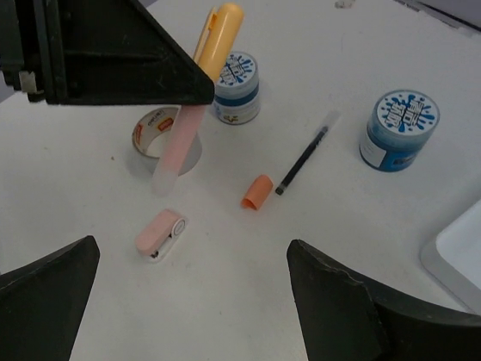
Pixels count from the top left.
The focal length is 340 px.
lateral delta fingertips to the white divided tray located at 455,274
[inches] right 9.4 inches
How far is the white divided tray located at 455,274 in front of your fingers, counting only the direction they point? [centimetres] 7.0 centimetres
